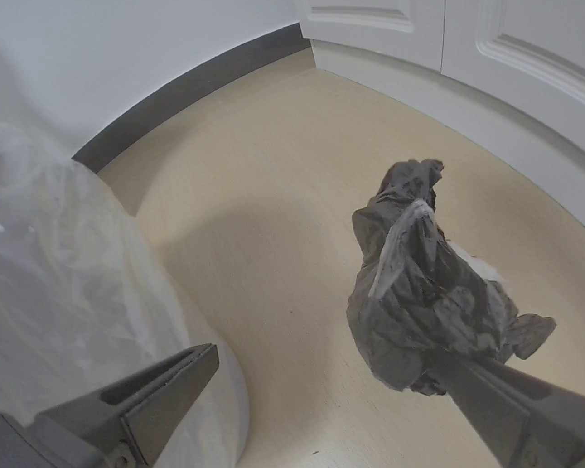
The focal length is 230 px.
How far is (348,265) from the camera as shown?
0.236m

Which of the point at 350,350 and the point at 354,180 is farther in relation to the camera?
the point at 354,180

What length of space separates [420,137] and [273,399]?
0.380 metres

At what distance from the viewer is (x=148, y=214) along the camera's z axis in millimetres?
397

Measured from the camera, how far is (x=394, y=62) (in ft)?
1.005

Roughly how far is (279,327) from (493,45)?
37.6 centimetres

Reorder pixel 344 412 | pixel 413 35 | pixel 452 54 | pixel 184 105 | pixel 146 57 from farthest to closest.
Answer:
pixel 184 105 → pixel 146 57 → pixel 413 35 → pixel 452 54 → pixel 344 412

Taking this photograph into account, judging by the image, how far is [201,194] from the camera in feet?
1.226

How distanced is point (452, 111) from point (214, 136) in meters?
0.450

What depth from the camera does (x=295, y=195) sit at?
12.15 inches

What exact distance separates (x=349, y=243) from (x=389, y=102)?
0.302 meters

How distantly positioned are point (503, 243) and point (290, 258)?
23.6cm

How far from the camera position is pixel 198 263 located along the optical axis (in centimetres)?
29.9

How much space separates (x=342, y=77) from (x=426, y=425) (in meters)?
0.621

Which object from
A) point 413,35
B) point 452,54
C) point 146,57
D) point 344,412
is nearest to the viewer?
point 344,412

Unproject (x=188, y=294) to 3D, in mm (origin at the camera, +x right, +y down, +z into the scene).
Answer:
(-130, 75, 278)

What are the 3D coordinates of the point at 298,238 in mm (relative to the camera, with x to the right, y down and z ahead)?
(7, 6, 272)

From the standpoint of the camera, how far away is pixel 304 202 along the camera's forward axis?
11.73 inches

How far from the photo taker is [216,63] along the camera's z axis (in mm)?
593

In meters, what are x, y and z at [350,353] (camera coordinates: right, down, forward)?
(0.050, 0.107, 0.191)

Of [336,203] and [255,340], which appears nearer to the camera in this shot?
[255,340]

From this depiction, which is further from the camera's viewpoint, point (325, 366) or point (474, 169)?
point (474, 169)

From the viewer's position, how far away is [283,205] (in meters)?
0.307
